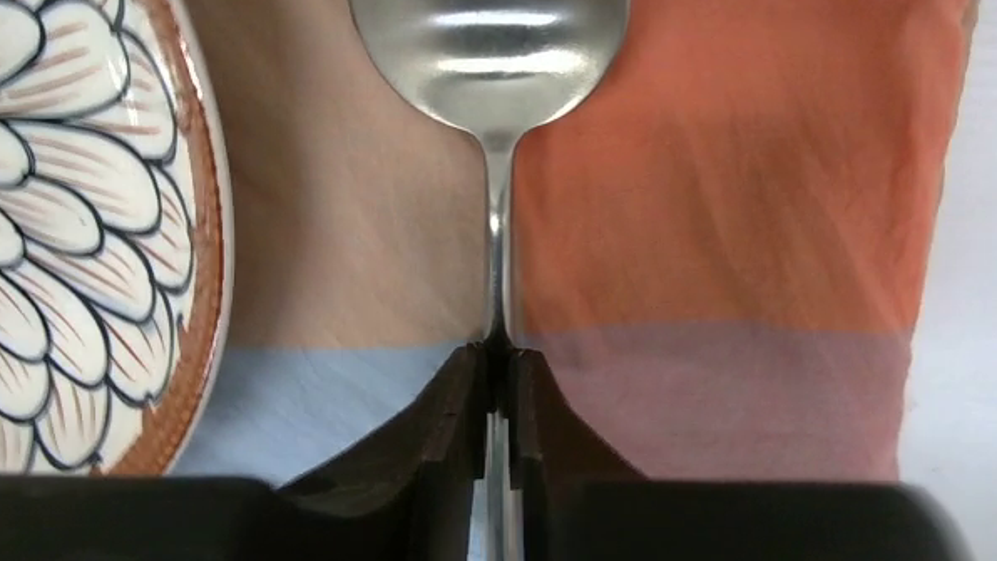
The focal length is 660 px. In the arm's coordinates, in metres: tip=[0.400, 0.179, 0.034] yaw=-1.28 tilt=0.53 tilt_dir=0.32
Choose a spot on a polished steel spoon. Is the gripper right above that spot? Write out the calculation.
Polished steel spoon: pixel (489, 10)
Where the gripper would land: (499, 365)
Error right in the picture: about -0.001 m
Error up in the picture: about 0.074 m
Picture right, in the arm's axes = (cos(yaw), sin(yaw)) = (cos(-1.28), sin(-1.28)) = (0.287, -0.958)
Picture up, in the arm's axes = (-sin(yaw), cos(yaw)) = (0.958, 0.287)
Move = error right * picture right + error up * picture up = -0.001 * (0.287, -0.958) + 0.074 * (0.958, 0.287) = (0.071, 0.022) m
Target = tip + move = (0.400, 0.179) + (0.071, 0.022) = (0.471, 0.201) m
Distance to move = sqrt(0.071^2 + 0.022^2) = 0.074 m
Lined up (within 0.02 m)? 0.074 >= 0.02, so no
